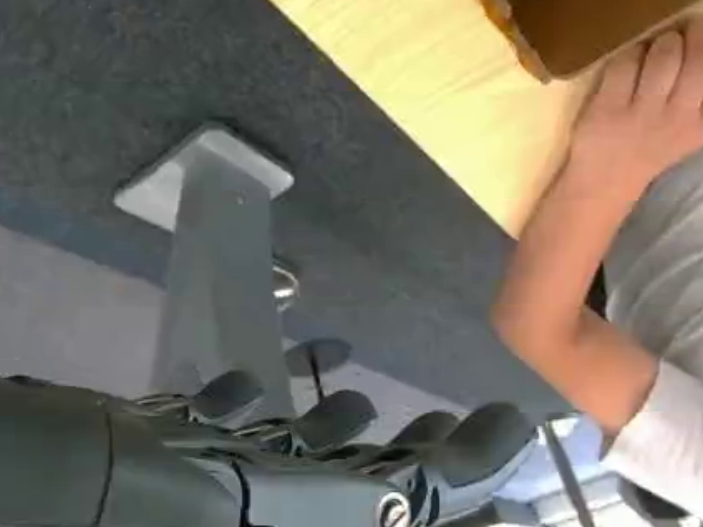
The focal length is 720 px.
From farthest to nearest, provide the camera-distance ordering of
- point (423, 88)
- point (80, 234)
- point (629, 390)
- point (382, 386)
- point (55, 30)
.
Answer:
point (382, 386) → point (80, 234) → point (55, 30) → point (629, 390) → point (423, 88)

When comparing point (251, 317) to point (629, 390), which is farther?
point (251, 317)

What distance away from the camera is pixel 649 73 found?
504mm

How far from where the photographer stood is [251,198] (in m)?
1.606

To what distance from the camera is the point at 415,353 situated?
9.391ft

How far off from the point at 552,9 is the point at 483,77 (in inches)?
7.08

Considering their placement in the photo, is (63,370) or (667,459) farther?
(63,370)

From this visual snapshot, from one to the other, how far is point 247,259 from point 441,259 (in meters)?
0.908

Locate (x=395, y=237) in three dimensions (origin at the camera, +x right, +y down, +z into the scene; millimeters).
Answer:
(124, -74, 2085)

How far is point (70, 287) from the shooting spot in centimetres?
190.7

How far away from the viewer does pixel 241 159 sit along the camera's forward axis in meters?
1.584

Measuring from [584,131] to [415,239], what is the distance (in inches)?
61.95

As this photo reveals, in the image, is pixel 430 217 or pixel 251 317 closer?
pixel 251 317

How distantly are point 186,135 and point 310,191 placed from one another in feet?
1.258

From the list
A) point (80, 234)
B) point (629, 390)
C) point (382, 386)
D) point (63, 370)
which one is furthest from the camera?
point (382, 386)

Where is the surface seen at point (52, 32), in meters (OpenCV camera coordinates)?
(-0.529, -0.409, 1.238)

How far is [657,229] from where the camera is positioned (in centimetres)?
87.6

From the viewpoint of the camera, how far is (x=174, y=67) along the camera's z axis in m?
1.373

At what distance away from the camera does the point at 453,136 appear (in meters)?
0.533

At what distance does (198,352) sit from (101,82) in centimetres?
55.2

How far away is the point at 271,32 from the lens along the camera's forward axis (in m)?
1.362

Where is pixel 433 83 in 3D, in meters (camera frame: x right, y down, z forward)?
(0.054, -0.120, 0.481)

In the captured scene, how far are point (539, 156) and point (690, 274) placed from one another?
360 mm
